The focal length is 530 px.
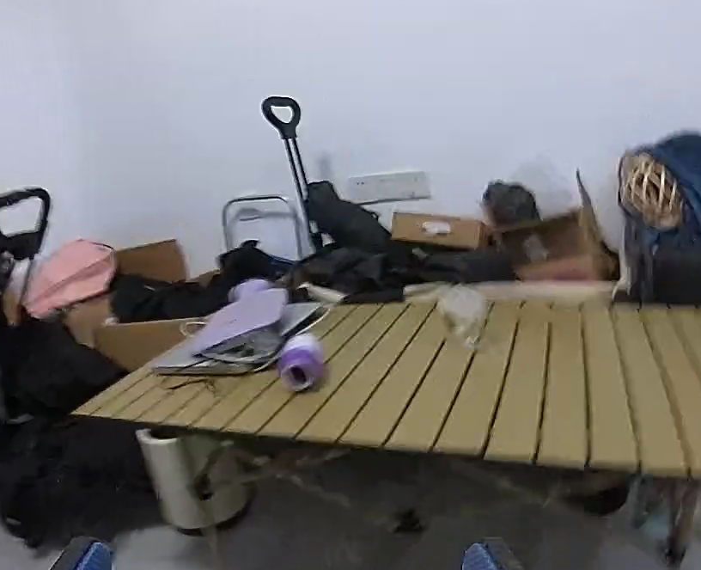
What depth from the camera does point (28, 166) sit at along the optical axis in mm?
1898

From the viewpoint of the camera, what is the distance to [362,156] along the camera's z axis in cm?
160.6

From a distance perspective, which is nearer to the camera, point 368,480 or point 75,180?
point 368,480

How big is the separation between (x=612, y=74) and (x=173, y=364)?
4.396 ft

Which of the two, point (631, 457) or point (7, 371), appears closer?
point (631, 457)

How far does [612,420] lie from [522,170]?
95.4 centimetres

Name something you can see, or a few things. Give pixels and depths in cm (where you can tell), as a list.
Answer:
- clear glass [461,317]
- slatted wooden table [554,382]: 67.2 cm
- lilac pouch [245,323]: 92.5 cm

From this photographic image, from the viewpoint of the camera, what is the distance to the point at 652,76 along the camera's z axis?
122.2cm

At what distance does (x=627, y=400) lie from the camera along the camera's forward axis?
594 mm

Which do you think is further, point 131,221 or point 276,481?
point 131,221

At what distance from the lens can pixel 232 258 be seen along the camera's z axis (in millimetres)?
1374

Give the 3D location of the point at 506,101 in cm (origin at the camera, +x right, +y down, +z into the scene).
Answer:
(44.6, -53.3, 140.5)

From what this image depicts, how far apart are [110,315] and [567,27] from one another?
155.6cm

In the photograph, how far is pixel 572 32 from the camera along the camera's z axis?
1.27m

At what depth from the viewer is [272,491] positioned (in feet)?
4.21

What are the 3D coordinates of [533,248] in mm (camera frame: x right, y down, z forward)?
(412, -93, 1144)

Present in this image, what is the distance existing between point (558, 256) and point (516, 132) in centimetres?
47.8

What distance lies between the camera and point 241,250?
141.0 cm
